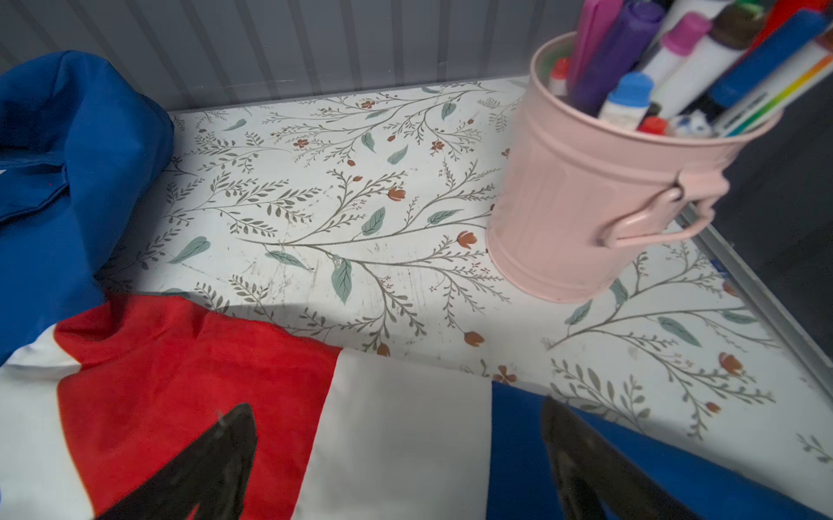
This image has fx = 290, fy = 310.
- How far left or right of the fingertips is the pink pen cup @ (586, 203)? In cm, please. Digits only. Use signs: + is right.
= +8.5
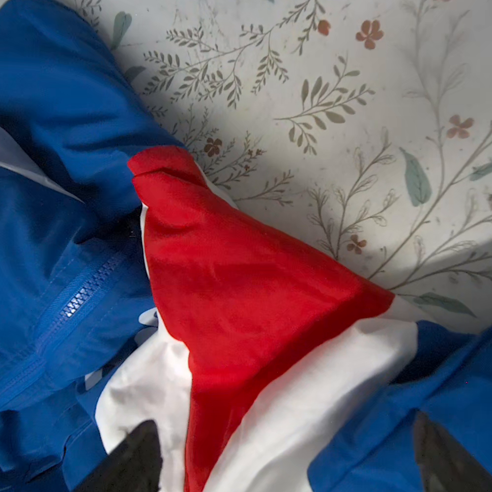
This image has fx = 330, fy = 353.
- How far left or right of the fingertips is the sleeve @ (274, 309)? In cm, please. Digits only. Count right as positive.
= -1.3
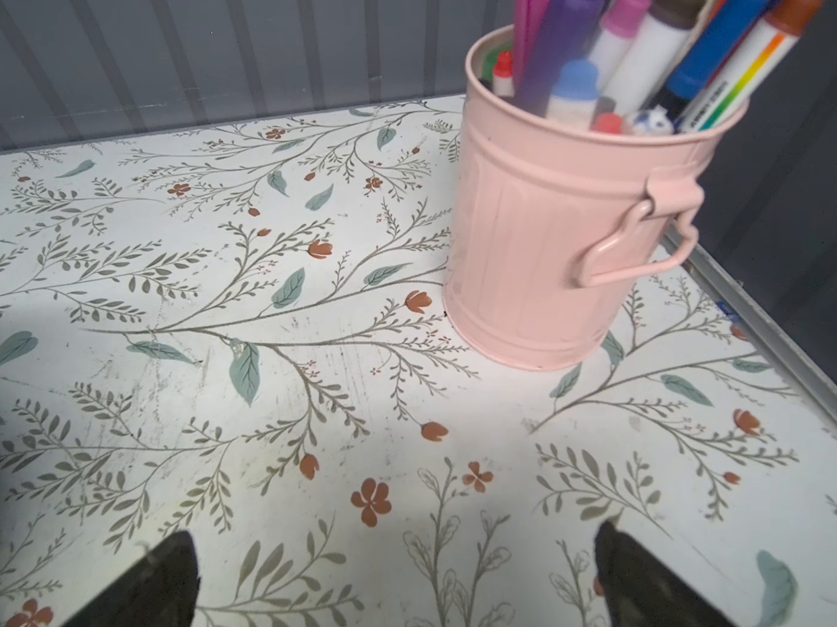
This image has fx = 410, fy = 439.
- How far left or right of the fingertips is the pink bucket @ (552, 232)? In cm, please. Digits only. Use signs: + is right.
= +5.3
